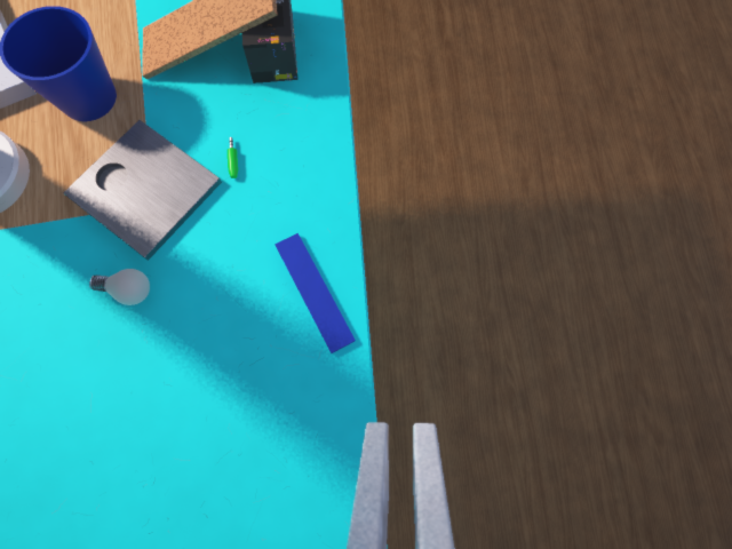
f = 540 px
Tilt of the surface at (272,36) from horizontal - 0°
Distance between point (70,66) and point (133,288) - 24.9 cm
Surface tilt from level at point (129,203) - 0°
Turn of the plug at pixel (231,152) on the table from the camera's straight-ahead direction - 12°
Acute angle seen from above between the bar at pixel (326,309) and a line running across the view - 62°
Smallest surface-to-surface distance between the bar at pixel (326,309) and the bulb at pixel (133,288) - 11.4 cm
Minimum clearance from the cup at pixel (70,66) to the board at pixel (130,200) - 3.5 cm
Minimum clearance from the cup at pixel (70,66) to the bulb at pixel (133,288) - 16.5 cm
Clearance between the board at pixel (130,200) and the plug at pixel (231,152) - 0.9 cm
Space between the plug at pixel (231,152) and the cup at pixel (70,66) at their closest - 12.3 cm
